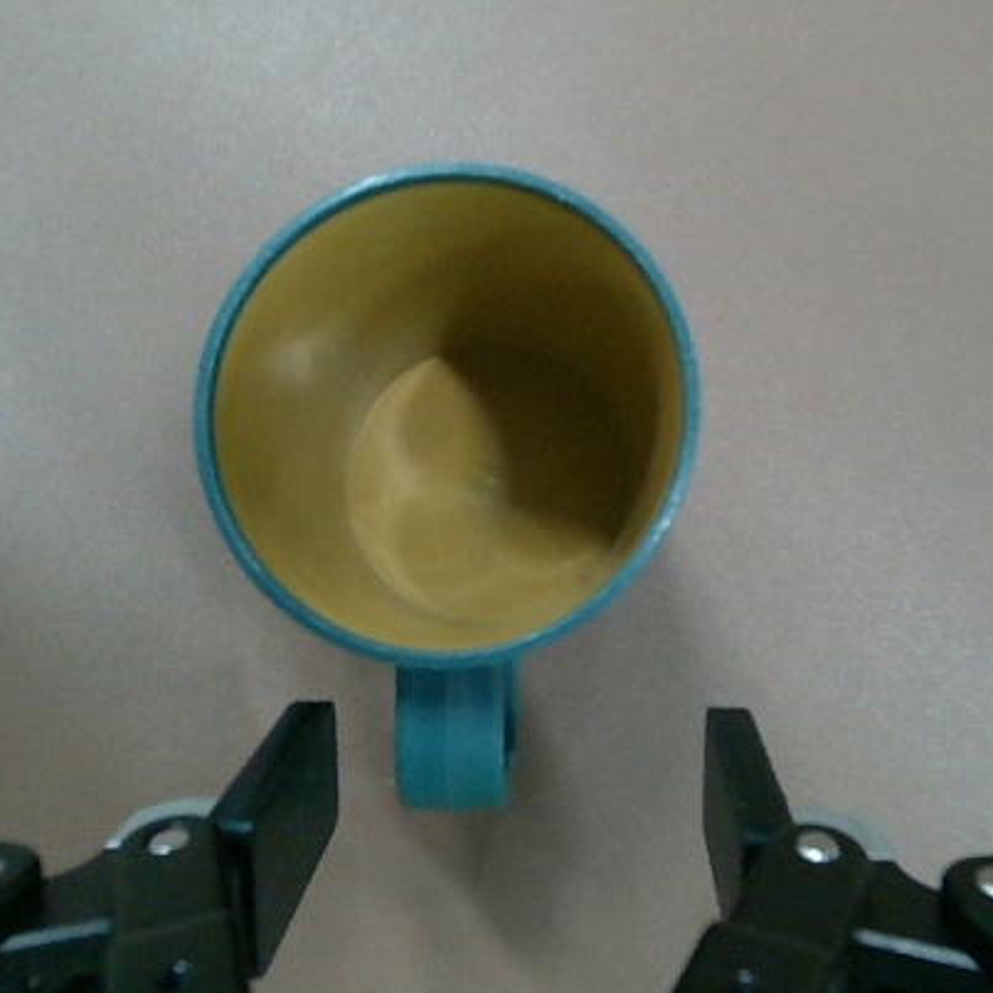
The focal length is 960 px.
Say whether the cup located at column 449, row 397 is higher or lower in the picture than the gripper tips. Higher
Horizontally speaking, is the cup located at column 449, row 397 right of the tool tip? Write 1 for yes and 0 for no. 0
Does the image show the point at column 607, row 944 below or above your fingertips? Below
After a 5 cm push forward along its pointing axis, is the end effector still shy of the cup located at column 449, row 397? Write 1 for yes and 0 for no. 1
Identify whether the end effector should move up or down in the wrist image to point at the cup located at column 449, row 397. Up
